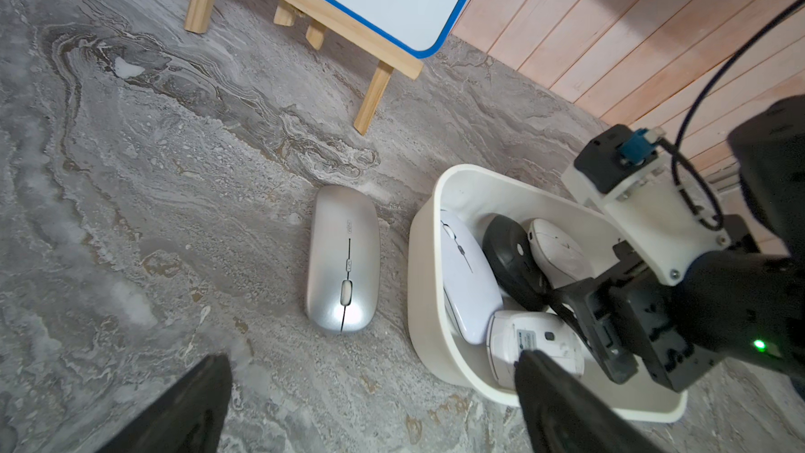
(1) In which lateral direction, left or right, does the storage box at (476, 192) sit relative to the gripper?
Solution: right
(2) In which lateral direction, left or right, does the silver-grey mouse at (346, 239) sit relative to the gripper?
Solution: left
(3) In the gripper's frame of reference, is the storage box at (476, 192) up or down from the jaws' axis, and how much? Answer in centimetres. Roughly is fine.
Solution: 4 centimetres down
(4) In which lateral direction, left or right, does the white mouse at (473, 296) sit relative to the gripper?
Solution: right
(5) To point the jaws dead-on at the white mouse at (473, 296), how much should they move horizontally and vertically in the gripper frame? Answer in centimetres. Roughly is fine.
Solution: 8 centimetres right; 10 centimetres down
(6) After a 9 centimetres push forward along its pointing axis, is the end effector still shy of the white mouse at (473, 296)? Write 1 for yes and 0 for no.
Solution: 1
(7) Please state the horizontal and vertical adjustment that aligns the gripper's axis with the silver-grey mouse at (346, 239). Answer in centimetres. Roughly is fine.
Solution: 2 centimetres left; 5 centimetres down
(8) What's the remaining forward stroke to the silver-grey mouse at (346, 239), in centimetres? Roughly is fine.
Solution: ~13 centimetres
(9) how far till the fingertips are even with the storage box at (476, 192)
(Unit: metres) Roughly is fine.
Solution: ~0.19 metres
